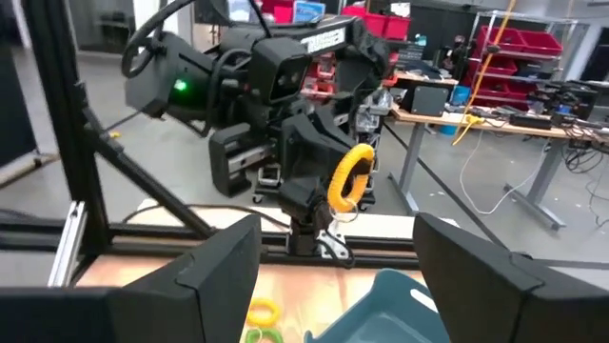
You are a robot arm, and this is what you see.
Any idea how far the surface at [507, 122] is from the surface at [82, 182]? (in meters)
About 2.475 meters, straight-line.

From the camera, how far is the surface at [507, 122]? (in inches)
The depth is 84.7 inches.

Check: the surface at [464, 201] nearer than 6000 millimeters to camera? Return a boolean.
True

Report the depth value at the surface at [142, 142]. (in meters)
Its depth is about 3.007 meters.

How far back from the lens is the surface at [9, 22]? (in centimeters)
Somewhere near 351.4 centimeters.

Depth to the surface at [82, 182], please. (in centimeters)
About 46.7 centimeters from the camera.

